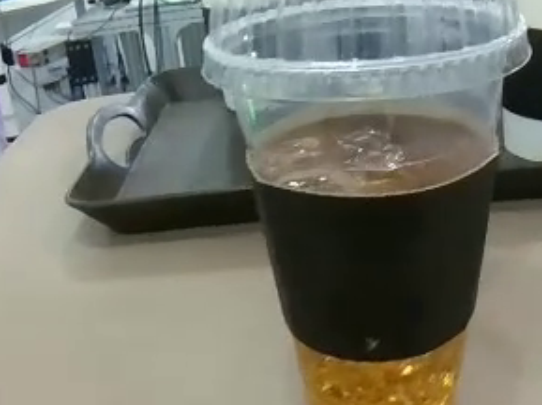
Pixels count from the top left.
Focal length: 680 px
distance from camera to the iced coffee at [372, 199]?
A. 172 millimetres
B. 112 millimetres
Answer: A. 172 millimetres
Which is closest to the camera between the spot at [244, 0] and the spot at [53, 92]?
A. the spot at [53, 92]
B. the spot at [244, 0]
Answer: B. the spot at [244, 0]
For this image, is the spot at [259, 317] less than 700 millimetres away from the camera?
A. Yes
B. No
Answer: A. Yes
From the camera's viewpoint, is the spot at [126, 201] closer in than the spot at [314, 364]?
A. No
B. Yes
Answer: A. No
